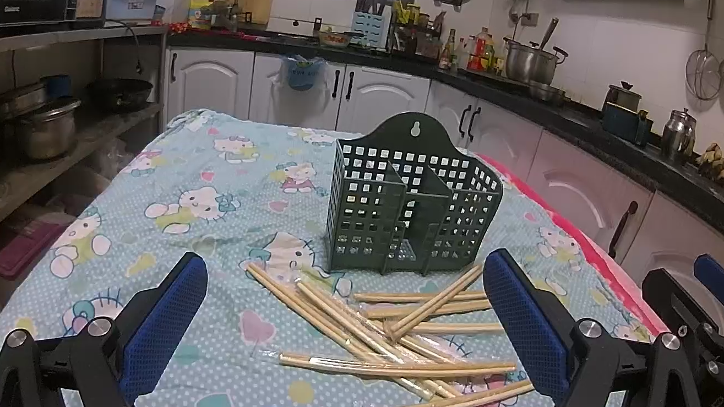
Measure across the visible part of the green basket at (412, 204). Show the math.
True size ≈ 17.8 cm
Edges: (412, 270), (418, 112)
Size in pixels = √((418 − 412)² + (270 − 112)²) = 158 px
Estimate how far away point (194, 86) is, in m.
1.437
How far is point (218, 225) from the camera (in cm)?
38.5
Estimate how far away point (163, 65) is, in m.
1.355
